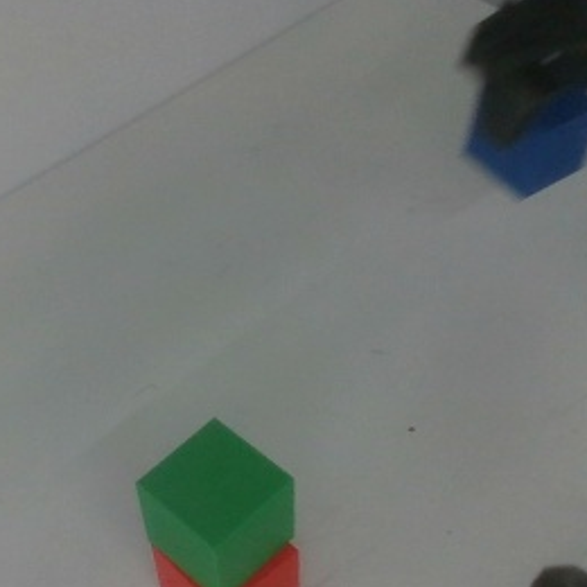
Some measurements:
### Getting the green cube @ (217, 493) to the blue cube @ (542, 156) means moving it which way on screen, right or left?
Right

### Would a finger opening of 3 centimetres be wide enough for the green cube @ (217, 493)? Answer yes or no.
No

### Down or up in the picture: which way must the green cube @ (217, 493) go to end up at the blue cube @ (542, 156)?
Up

